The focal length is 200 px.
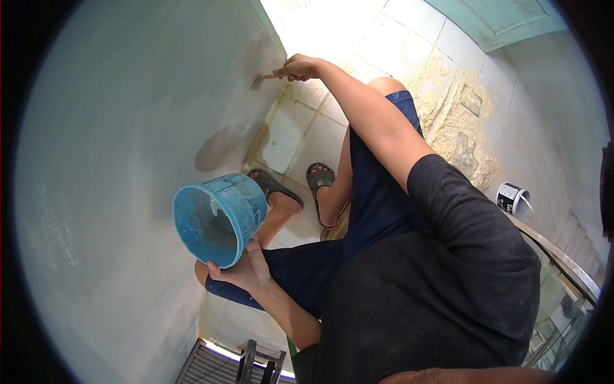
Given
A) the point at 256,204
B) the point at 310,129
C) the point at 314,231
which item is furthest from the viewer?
the point at 314,231

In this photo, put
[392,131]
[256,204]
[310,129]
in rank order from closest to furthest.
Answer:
[392,131]
[256,204]
[310,129]

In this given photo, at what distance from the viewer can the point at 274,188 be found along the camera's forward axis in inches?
30.91

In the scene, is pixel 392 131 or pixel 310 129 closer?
pixel 392 131

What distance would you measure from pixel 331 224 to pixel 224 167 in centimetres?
42.1

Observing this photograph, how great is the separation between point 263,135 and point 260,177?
180 mm

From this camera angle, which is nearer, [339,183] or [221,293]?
[221,293]

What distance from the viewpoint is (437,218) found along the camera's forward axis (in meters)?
0.204

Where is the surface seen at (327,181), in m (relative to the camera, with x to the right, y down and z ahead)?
(0.046, -0.043, 0.745)

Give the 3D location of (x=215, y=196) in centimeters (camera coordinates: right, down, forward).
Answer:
(-13.8, 0.6, 25.0)

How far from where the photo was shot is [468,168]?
0.728 m

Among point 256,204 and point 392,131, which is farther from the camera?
point 256,204

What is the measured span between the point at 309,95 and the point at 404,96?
0.478 m

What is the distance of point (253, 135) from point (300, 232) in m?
0.476

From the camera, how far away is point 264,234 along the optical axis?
587 mm

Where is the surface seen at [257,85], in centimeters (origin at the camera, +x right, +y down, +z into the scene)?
(-16.6, -30.8, 48.8)

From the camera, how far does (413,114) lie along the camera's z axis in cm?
35.2

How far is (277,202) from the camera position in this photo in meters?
0.734

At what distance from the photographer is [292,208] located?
2.517 ft

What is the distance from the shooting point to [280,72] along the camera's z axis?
1.483 ft

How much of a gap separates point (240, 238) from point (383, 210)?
0.937ft

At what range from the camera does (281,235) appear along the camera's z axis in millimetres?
910

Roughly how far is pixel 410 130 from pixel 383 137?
0.153 ft
